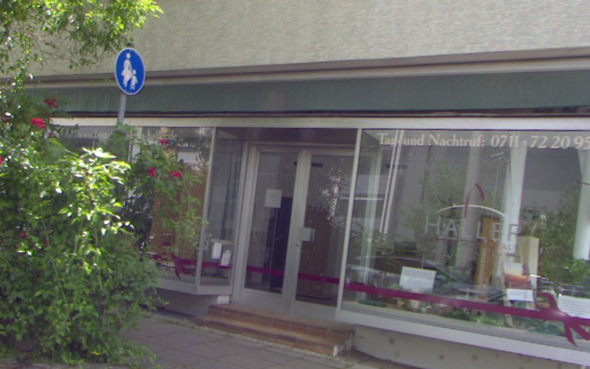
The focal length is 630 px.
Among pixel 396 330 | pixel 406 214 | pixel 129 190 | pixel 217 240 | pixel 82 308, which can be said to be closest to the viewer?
pixel 82 308

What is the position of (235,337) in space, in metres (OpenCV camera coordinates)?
(-0.73, 1.83, 7.62)

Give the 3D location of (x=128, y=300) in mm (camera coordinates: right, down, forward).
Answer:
(-1499, 996, 5445)

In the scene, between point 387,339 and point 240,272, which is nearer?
point 387,339

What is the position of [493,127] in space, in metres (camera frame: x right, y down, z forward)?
(2.02, -0.55, 6.93)

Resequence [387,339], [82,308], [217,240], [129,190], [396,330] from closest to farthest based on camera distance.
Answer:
[82,308], [129,190], [396,330], [387,339], [217,240]

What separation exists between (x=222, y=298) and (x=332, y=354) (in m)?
2.14

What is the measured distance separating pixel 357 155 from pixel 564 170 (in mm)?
5233

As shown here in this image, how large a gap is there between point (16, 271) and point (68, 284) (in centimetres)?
45

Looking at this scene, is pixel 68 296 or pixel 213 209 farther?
pixel 213 209

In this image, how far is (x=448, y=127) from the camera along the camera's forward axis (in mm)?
7106

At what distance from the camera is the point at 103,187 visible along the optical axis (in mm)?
4595

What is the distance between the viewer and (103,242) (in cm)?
538

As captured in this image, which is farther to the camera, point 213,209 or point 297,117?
point 213,209

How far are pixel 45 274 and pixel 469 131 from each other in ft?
15.0

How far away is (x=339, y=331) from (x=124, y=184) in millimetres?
3900

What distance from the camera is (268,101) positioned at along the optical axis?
26.5ft

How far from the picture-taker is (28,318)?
4934 mm

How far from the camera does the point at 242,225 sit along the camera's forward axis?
9163 millimetres

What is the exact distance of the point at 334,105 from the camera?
25.1 ft

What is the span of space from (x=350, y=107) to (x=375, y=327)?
2.47m

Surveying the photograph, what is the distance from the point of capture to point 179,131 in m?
9.12

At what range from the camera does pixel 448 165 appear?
12.8 metres
